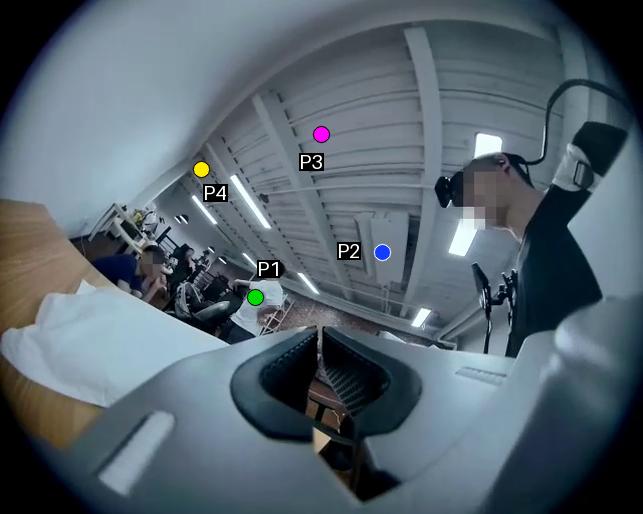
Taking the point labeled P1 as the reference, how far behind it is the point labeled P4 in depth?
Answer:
5.6 feet
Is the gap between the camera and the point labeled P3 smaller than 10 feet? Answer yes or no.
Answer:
Yes
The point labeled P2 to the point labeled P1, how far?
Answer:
6.2 feet
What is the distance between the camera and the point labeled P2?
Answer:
7.4 feet
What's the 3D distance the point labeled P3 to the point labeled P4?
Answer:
12.3 feet
